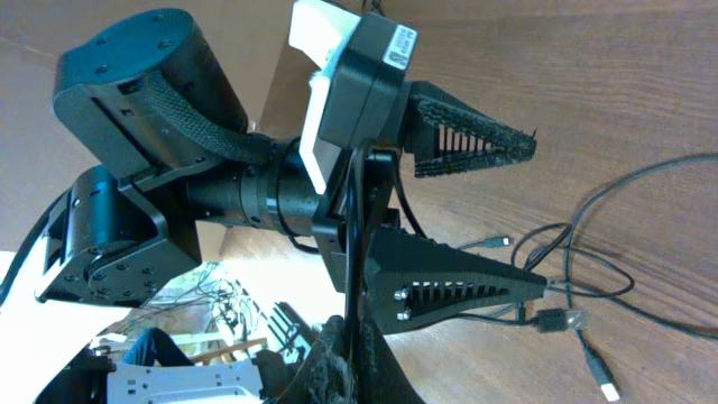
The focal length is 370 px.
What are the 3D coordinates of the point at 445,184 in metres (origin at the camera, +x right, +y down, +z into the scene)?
(0.129, -0.024, 0.523)

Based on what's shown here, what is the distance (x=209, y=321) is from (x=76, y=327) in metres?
2.567

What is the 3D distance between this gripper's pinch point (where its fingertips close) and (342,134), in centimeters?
7.8

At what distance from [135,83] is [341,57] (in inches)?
3.38

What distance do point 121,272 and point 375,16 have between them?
0.181 metres

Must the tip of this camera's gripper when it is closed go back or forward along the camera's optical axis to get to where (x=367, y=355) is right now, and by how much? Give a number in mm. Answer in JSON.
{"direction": "back", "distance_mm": 24}

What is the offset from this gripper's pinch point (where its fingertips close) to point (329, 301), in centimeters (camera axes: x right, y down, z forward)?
(-4.8, 14.8, 57.2)

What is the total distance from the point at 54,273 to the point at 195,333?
102.49 inches

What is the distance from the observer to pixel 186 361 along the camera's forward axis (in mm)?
1777

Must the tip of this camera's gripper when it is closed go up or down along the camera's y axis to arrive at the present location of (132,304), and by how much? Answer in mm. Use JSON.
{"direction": "down", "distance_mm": 27}

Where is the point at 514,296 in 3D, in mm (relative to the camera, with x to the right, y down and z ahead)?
(68, 41, 156)

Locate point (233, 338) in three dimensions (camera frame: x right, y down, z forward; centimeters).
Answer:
(-82.4, 92.4, 245.2)

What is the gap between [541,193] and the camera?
42.6 centimetres

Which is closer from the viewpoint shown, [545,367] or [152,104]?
[152,104]

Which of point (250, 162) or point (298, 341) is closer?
point (250, 162)

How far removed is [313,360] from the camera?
0.068 metres

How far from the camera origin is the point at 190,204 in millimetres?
213

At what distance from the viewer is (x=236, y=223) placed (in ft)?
0.706

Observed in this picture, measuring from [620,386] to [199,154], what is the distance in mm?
421

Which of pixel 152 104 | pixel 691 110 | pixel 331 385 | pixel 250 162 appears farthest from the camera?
pixel 691 110

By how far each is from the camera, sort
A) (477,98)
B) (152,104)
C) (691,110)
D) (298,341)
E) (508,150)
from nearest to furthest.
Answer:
(152,104) < (508,150) < (691,110) < (477,98) < (298,341)

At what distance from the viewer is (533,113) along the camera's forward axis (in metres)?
0.446

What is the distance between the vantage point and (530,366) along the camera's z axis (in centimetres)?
40.6

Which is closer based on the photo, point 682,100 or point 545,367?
point 682,100

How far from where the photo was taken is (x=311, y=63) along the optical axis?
0.842 m

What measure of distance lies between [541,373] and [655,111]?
0.296 metres

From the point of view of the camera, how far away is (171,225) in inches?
7.74
